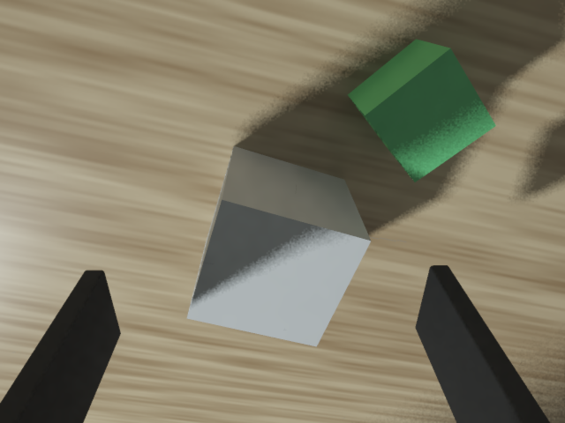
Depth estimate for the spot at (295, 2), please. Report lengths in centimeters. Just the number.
10.0
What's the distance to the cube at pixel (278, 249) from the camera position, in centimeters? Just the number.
9.2
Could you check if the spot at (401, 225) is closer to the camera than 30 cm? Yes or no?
Yes
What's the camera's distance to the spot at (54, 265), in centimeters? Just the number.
13.5
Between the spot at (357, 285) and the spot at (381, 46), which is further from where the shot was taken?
spot at (357, 285)
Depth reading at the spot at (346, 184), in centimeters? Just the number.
12.0
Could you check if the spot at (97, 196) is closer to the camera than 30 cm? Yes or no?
Yes
